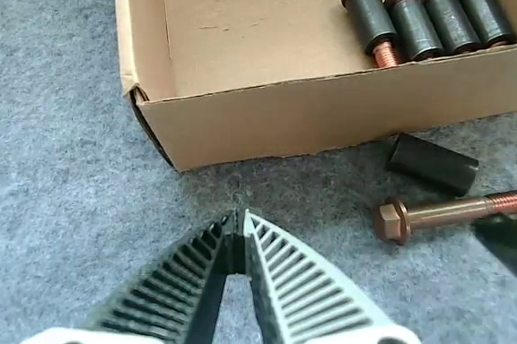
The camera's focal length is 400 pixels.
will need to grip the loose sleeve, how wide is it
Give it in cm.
The estimated width of the loose sleeve is 1.7 centimeters.
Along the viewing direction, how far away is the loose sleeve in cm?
The estimated depth of the loose sleeve from the camera is 16.6 centimeters.
